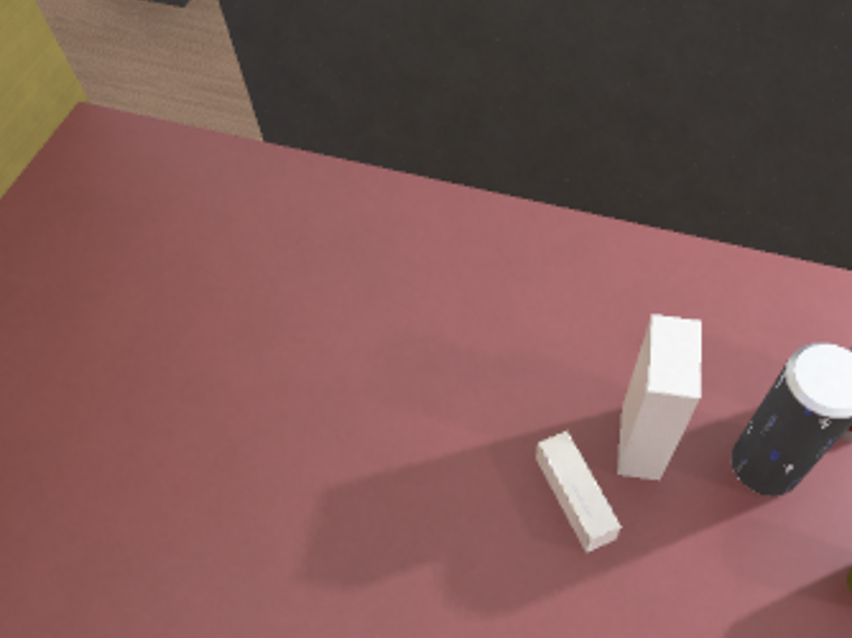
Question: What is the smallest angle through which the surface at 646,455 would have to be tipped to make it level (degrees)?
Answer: 90

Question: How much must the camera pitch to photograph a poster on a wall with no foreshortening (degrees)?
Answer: 55

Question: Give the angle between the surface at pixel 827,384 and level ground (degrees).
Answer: 0

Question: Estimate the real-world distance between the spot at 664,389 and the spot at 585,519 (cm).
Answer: 11.7

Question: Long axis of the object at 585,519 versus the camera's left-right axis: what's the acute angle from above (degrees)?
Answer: 68

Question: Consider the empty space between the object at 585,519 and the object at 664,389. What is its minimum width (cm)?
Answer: 2.5

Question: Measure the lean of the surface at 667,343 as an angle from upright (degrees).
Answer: 90

